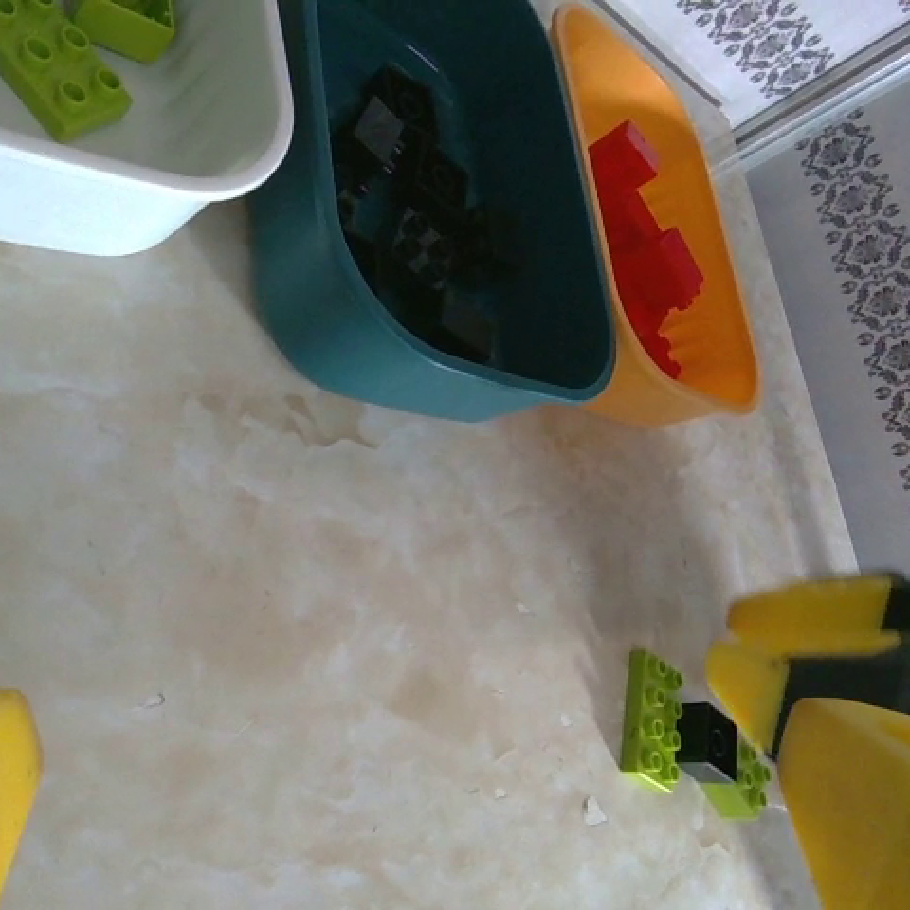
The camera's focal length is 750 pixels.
**If the lime green lego at (x=42, y=55) were knocked straight sideways toward the farther of the photo's left and right edges, which edge would it head for, right or left?**
Right

**If the right half of the photo were blacked out, could you still see the part of the white tub at (x=201, y=137)?**
Yes

**Which way should the camera pan to push the lime green lego at (x=42, y=55) further from the centre of the view, left or right?**
Right

**With x increasing rightward, is the step dx from the image centre to the white tub at (x=201, y=137) positive?**
No

